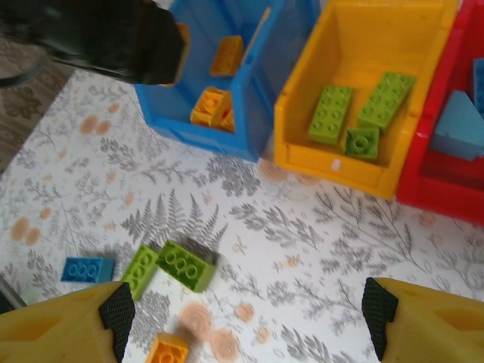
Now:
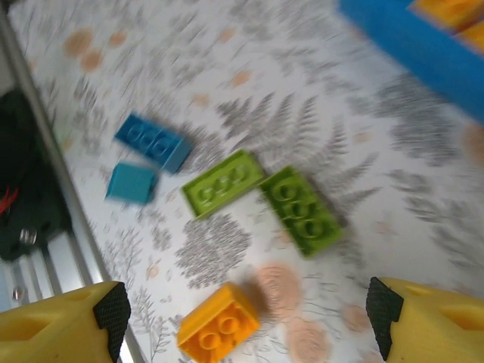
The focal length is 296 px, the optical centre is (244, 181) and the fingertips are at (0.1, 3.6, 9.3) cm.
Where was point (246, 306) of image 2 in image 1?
[177, 342]
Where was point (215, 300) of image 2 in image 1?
[153, 348]
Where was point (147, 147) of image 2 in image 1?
[84, 275]
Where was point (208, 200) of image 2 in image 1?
[134, 288]
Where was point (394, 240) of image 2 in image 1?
[246, 250]
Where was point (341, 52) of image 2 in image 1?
[178, 154]
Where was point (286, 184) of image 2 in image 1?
[170, 252]
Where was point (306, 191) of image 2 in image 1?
[182, 250]
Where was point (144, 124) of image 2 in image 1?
[80, 260]
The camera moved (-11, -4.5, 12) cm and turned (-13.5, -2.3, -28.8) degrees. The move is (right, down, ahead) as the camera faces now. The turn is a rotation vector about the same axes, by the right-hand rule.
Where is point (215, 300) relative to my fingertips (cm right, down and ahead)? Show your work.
Same point in image 1: (153, 348)
Lens distortion: small
With the camera's turn undone = (153, 348) rotated by (13.5, 2.3, 28.8) degrees = (125, 213)
Parallax in x = 125 - 215 = -90 px
Pixels from centre = 125 - 244 = -119 px
Depth = (focal length * move right - pixels from centre * move ahead) / parallax = (296 * (-11) - (-119) * 12) / (-90) = (-3256 - (-1428)) / (-90) = -1828 / (-90) = 20.3 cm
Right of the camera = (x - centre x) * depth / focal length = (215 - 244) * 20.3 / 296 = -2.0 cm
Down from the camera = (y - centre y) * depth / focal length = (300 - 181) * 20.3 / 296 = 8.2 cm
Offset = (right, down, depth) - fingertips = (-2.0, 8.2, 20.3) - (0.1, 3.6, 9.3) = (-2.1, 4.6, 11.0) cm
Between the fingers? no
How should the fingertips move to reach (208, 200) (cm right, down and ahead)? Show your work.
Same point in image 1: (134, 288)
Lens distortion: small
With the camera's turn undone = (134, 288) rotated by (13.5, 2.3, 28.8) degrees = (131, 157)
Parallax in x = 131 - 208 = -77 px
Pixels from centre = 131 - 244 = -113 px
Depth = (focal length * move right - pixels from centre * move ahead) / parallax = (296 * (-11) - (-113) * 12) / (-77) = (-3256 - (-1356)) / (-77) = -1900 / (-77) = 24.7 cm
Right of the camera = (x - centre x) * depth / focal length = (208 - 244) * 24.7 / 296 = -3.0 cm
Down from the camera = (y - centre y) * depth / focal length = (200 - 181) * 24.7 / 296 = 1.6 cm
Offset = (right, down, depth) - fingertips = (-3.0, 1.6, 24.7) - (0.1, 3.6, 9.3) = (-3.1, -2.0, 15.4) cm
Between the fingers? no
